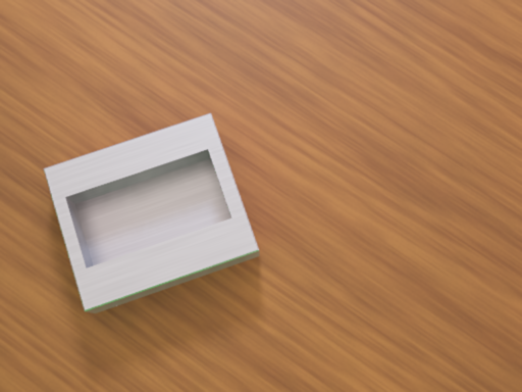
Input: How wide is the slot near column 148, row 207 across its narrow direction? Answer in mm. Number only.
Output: 30
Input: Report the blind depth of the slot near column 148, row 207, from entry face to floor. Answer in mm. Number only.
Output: 14
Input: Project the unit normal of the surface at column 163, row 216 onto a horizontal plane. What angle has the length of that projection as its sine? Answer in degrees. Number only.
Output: 0
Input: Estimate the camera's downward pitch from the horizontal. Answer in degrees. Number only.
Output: 78
